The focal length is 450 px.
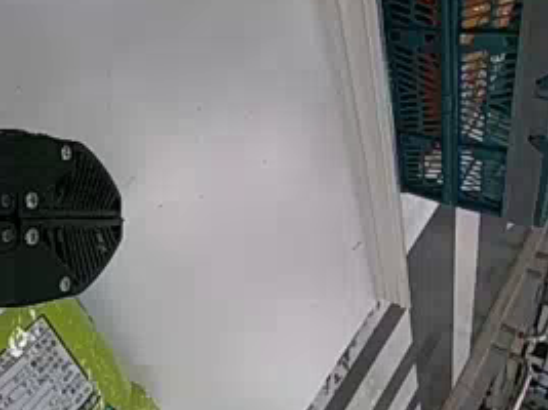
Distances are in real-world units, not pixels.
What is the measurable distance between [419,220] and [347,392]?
97.48 inches

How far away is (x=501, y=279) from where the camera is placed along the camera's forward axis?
634.0 centimetres

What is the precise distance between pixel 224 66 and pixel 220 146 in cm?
5.2

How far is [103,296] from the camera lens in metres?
0.264

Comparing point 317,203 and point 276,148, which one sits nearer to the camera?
point 276,148

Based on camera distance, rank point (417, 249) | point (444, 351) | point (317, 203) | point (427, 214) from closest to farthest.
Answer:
point (317, 203) → point (427, 214) → point (417, 249) → point (444, 351)

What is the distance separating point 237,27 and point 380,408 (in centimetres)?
376.7

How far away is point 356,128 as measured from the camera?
421 mm

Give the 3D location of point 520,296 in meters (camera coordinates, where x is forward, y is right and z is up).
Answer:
(6.956, 3.802, -1.417)

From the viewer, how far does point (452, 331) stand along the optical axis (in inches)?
187.96

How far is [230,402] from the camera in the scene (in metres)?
0.402

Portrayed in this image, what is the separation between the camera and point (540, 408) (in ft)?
37.822

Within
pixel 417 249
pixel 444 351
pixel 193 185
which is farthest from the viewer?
pixel 444 351

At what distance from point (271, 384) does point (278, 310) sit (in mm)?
88

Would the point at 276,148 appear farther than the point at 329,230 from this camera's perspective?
No

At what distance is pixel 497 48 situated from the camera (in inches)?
14.08

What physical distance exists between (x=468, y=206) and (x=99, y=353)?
41.2cm

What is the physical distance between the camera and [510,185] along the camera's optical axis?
44.1 cm

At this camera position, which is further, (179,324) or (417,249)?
(417,249)

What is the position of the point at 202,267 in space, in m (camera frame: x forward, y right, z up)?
(0.324, -0.053, -0.046)

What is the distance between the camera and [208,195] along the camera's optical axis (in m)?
0.309

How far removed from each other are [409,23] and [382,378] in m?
3.362

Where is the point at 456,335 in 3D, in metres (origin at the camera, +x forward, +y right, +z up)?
(4.981, 2.027, -1.454)
